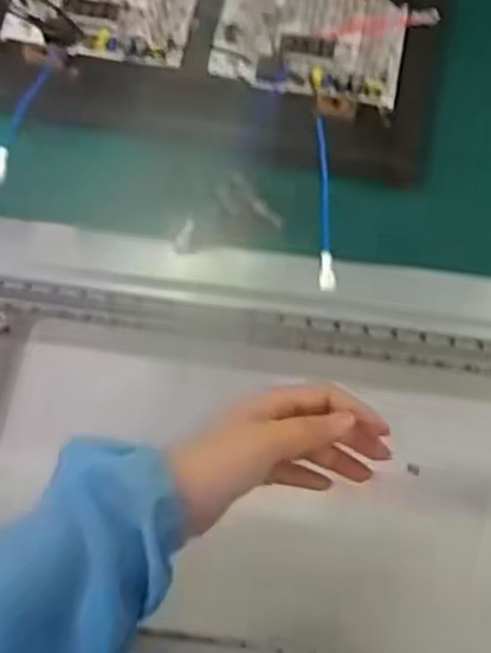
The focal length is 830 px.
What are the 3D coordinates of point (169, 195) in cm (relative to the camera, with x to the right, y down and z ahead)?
(-5.8, -10.1, 63.1)

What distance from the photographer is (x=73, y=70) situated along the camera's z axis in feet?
1.967

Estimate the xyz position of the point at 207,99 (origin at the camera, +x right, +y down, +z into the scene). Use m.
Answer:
(-0.028, -0.167, 0.604)

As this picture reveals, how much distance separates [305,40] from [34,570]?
0.400 metres

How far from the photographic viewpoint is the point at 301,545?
22.33 inches

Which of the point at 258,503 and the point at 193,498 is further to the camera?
the point at 258,503

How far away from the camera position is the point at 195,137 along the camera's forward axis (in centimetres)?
61.7

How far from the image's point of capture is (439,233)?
101.0 centimetres

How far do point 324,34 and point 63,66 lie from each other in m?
0.192

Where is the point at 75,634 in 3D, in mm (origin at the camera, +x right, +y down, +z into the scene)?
(-85, 152, 416)

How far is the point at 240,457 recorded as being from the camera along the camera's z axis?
1.480ft

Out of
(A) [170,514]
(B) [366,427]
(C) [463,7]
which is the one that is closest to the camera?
(A) [170,514]

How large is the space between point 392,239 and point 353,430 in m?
0.594

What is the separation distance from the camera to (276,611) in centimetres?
56.8

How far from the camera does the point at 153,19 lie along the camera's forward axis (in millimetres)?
607

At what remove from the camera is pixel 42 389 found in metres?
0.660

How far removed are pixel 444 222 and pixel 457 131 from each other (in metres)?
0.109

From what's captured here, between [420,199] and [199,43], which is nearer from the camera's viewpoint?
[199,43]

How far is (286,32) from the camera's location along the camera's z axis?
1.935 feet

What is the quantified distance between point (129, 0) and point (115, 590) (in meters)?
0.420

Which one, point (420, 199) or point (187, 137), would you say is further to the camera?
point (420, 199)

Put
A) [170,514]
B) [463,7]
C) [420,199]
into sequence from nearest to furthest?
1. [170,514]
2. [463,7]
3. [420,199]

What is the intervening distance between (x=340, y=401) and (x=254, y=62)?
26.3 cm
